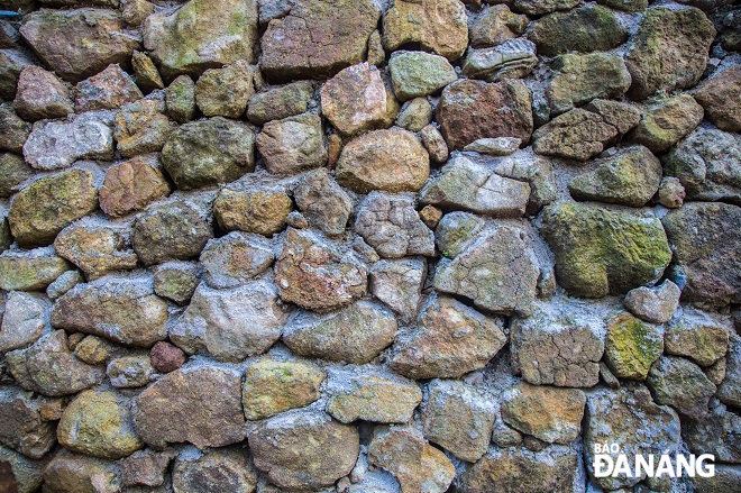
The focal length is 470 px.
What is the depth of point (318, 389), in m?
1.079
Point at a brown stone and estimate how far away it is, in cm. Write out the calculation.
Pixel: (484, 111)
Edge pixels: (437, 116), (531, 107)
Size in pixels = √((531 − 437)² + (116 − 107)²) = 94 px
Physical size ≈ 22.9 cm
Distance from the camera = focal length × physical size ÷ size in pixels = 470 × 22.9 ÷ 94 = 114.5 cm
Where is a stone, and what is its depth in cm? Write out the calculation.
Pixel: (604, 248)
Edge pixels: (543, 237), (669, 261)
Size in pixels = √((669 − 543)² + (261 − 237)²) = 128 px
Physical size ≈ 29.5 cm
Distance from the camera = focal length × physical size ÷ size in pixels = 470 × 29.5 ÷ 128 = 108.3 cm
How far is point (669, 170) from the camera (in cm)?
113.9
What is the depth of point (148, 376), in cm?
111.7
